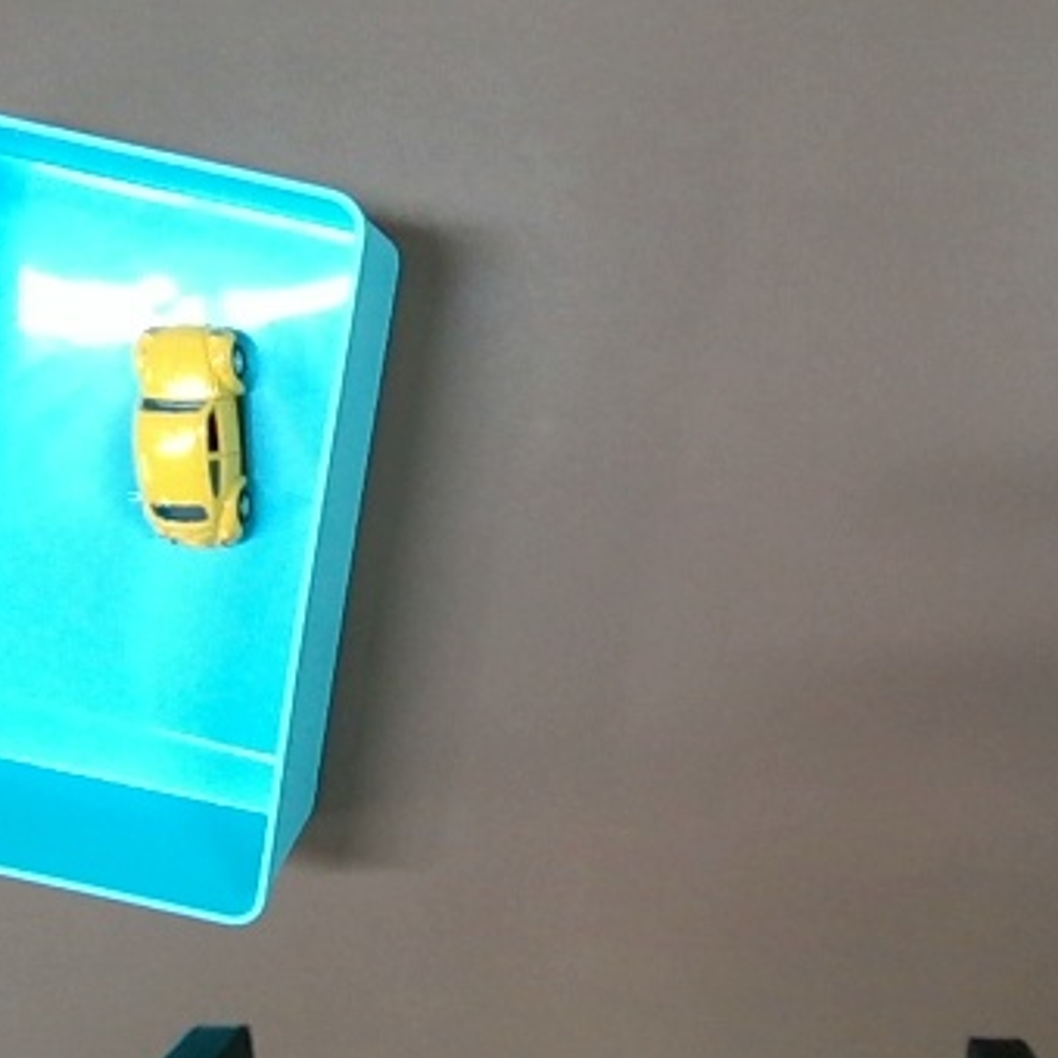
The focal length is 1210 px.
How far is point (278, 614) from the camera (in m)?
0.61
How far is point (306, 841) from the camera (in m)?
0.64
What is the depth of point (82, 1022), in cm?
66.7
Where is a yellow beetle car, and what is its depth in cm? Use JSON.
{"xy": [191, 371], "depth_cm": 55.6}
